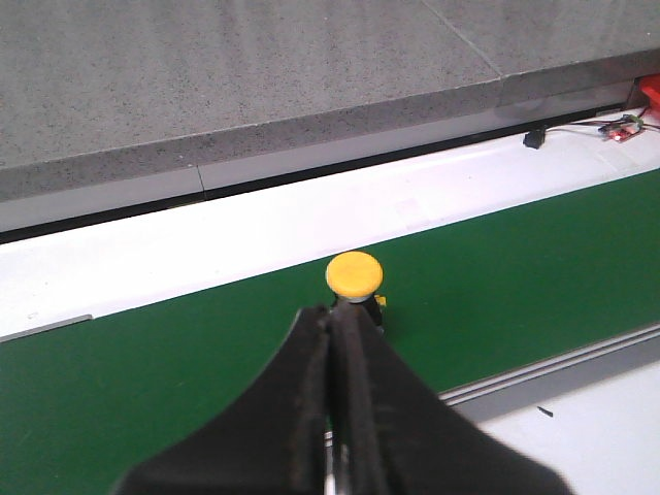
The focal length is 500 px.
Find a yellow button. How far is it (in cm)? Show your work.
Position in the image: (354, 273)
Edge pixels: (326, 274), (382, 274)
Span in pixels = 382 - 326 = 56 px
Physical span ~ 3.5 cm
Depth = focal length * physical span / span in pixels = 500 * 3.5 / 56 = 31.2 cm
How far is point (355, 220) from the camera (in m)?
0.57
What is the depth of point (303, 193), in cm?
61.0
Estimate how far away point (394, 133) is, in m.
0.63
